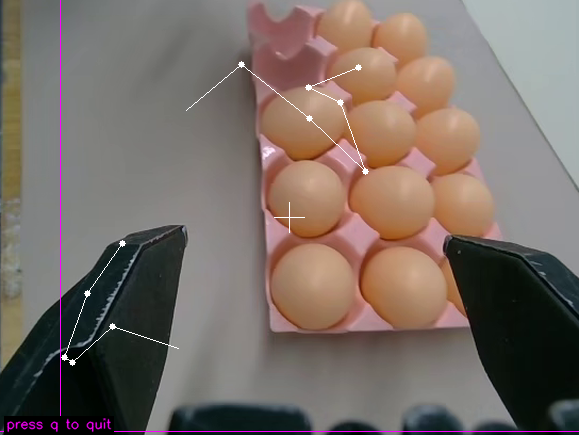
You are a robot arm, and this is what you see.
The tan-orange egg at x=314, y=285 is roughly 4 cm across.
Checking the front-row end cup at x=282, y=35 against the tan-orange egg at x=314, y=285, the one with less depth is the tan-orange egg.
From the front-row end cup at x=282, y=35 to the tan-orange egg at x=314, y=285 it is 20 cm.
